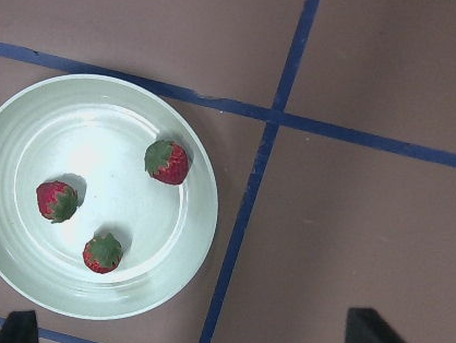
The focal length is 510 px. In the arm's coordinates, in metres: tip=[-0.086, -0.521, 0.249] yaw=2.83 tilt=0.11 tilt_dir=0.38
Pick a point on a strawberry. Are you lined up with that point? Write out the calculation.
Strawberry: at (165, 156)
Spot straight below the gripper: (203, 163)
Gap right in the picture ≈ -0.027 m
Gap up in the picture ≈ 0.007 m
Picture right, in the arm's axes = (cos(yaw), sin(yaw)) = (cos(2.83), sin(2.83)) = (-0.952, 0.307)
Picture up, in the arm's axes = (-sin(yaw), cos(yaw)) = (-0.307, -0.952)
Move = gap right × picture right + gap up × picture up = -0.027 × (-0.952, 0.307) + 0.007 × (-0.307, -0.952) = (0.024, -0.015) m
Target = tip + move = (-0.086, -0.521) + (0.024, -0.015) = (-0.062, -0.536) m
Length of the move = √(0.024² + (-0.015)²) = 0.028 m
Lined up (within 0.02 m)? 0.028 ≥ 0.02, so no
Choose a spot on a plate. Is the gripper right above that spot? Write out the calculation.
Plate: at (78, 129)
Spot straight below the gripper: (203, 163)
Gap right in the picture ≈ -0.097 m
Gap up in the picture ≈ 0.022 m
Picture right, in the arm's axes = (cos(yaw), sin(yaw)) = (cos(2.83), sin(2.83)) = (-0.952, 0.307)
Picture up, in the arm's axes = (-sin(yaw), cos(yaw)) = (-0.307, -0.952)
Move = gap right × picture right + gap up × picture up = -0.097 × (-0.952, 0.307) + 0.022 × (-0.307, -0.952) = (0.086, -0.051) m
Target = tip + move = (-0.086, -0.521) + (0.086, -0.051) = (0.000, -0.572) m
Length of the move = √(0.086² + (-0.051)²) = 0.100 m
Lined up (within 0.02 m)? 0.100 ≥ 0.02, so no
